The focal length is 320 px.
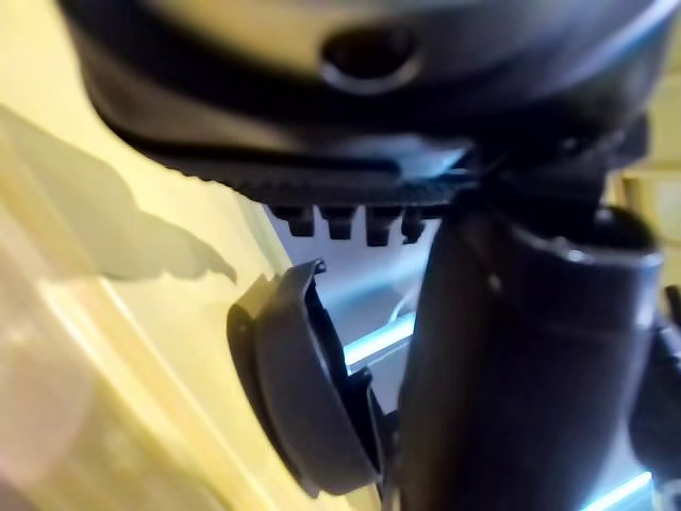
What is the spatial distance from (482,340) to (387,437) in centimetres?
17.2

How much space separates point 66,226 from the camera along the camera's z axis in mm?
95

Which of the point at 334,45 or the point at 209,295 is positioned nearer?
the point at 334,45

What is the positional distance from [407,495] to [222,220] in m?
0.22

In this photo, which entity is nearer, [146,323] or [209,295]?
[146,323]

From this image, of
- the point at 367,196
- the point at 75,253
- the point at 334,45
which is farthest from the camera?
the point at 75,253

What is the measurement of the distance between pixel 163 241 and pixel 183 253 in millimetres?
14

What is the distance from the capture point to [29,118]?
0.10 meters

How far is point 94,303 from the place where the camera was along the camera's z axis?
0.294ft

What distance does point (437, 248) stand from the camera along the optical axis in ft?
0.22

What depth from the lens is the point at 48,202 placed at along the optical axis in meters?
0.09

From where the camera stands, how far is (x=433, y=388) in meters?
0.07

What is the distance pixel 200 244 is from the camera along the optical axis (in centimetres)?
18.1

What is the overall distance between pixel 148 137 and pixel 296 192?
0.03 meters

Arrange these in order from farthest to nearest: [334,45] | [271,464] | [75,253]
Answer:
[271,464] → [75,253] → [334,45]

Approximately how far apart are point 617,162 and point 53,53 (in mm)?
188

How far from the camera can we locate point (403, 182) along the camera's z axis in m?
0.06

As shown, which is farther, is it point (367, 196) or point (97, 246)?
point (97, 246)

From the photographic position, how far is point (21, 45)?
10.5 cm

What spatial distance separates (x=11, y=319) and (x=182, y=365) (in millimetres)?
48

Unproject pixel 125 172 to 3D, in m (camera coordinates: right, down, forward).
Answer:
(-0.095, -0.041, 0.131)

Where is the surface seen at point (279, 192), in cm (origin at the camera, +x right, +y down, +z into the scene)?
(-1.7, -1.8, 7.0)

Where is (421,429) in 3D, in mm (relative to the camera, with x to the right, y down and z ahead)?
(15, 35, 70)
